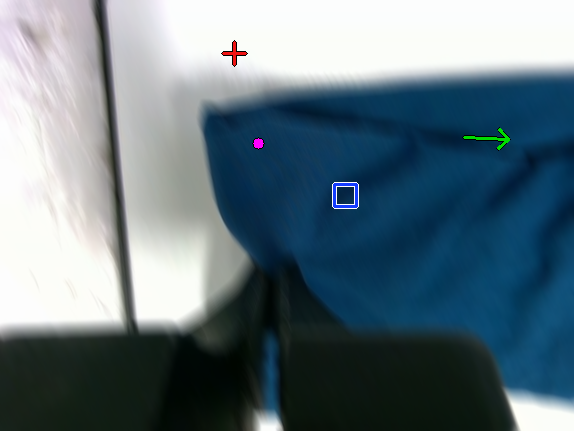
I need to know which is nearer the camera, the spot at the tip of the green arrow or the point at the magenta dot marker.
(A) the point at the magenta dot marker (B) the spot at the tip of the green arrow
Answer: (A) the point at the magenta dot marker
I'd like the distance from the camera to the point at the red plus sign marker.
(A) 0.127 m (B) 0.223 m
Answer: (A) 0.127 m
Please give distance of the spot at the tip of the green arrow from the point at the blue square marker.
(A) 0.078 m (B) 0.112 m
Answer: (A) 0.078 m
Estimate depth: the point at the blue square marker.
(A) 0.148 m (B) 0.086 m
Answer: (A) 0.148 m
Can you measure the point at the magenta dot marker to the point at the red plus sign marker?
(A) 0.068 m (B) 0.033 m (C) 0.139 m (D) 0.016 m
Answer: (B) 0.033 m
